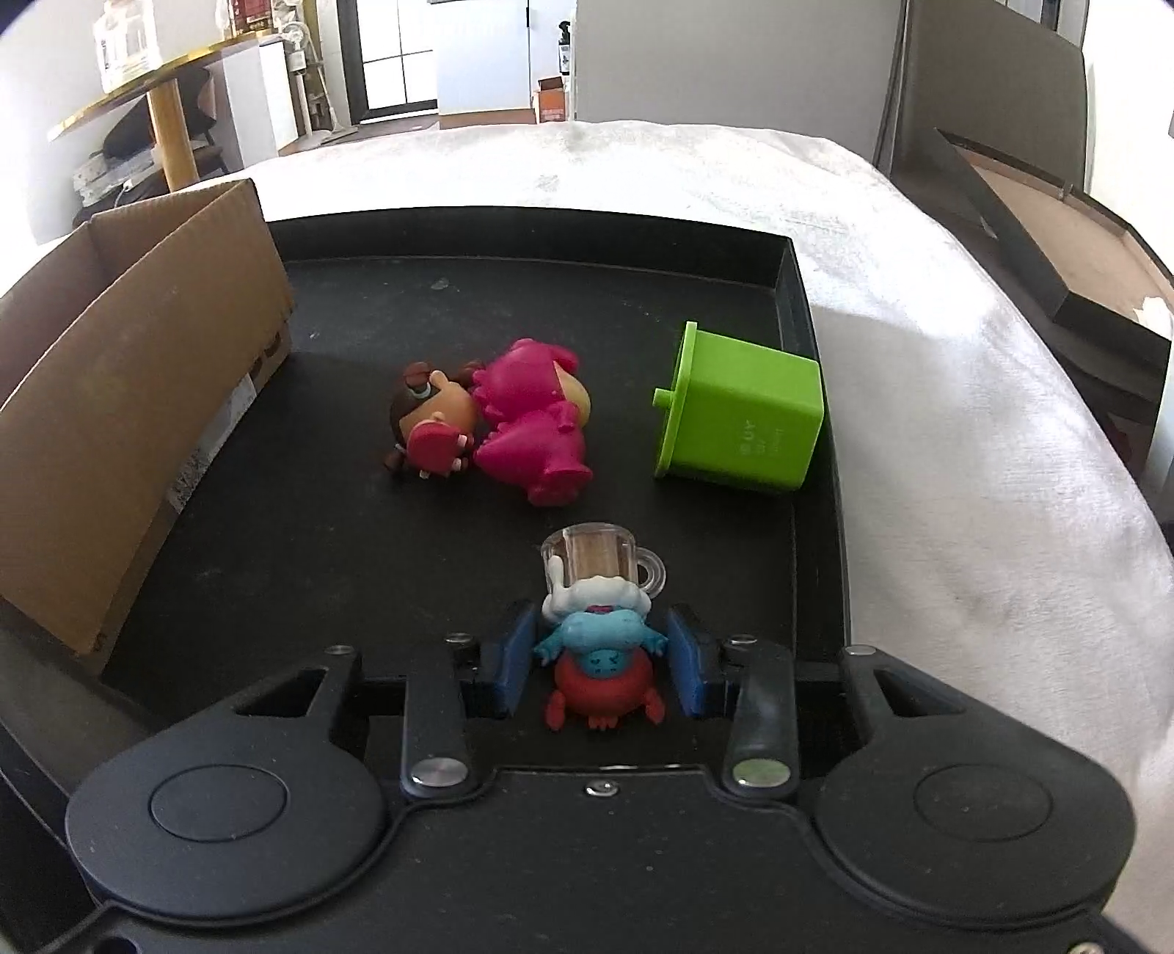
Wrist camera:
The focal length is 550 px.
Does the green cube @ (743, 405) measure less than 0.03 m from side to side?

nope

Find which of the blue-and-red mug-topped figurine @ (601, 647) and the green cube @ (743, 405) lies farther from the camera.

green cube

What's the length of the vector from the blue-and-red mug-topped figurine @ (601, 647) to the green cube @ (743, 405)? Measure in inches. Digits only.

3.4

